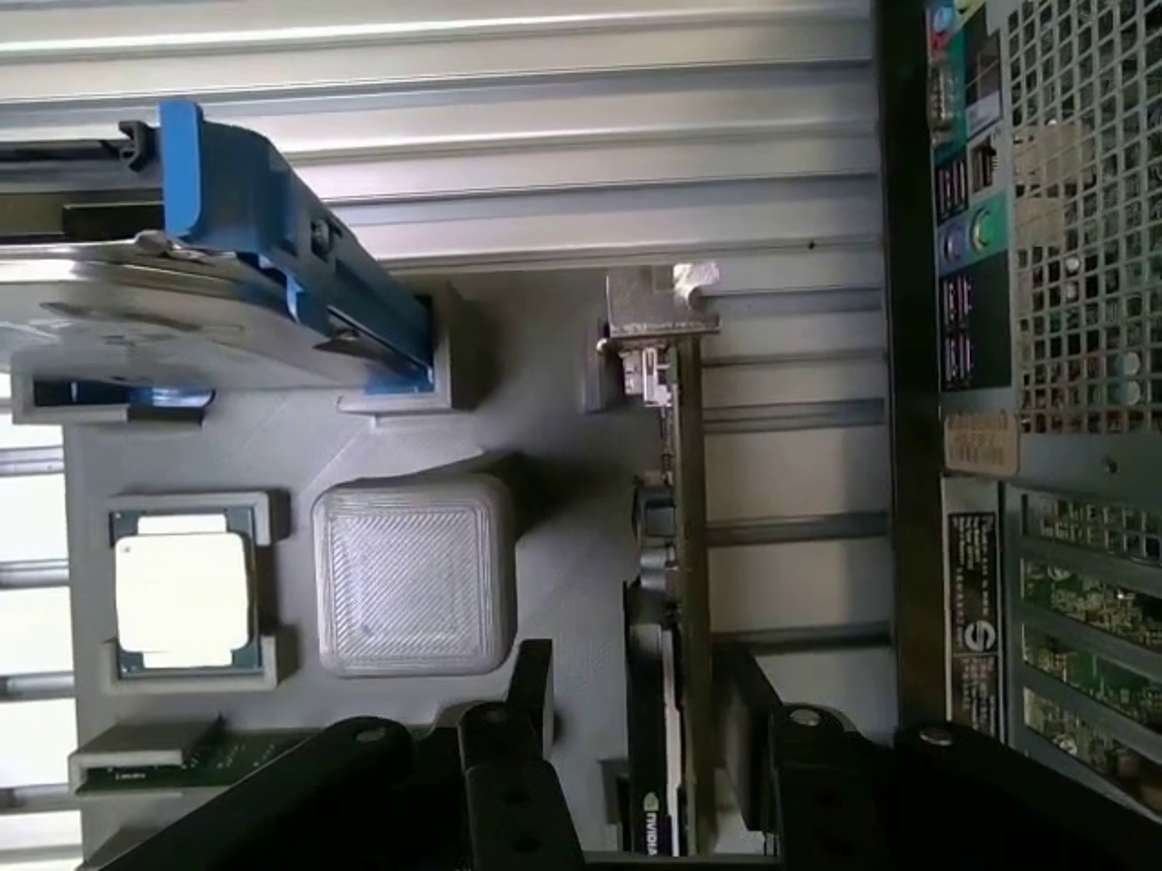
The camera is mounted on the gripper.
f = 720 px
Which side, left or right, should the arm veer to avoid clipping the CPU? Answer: Right.
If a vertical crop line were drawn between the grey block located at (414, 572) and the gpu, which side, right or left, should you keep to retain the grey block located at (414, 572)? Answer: Left.
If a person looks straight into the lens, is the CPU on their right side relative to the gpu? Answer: Yes.
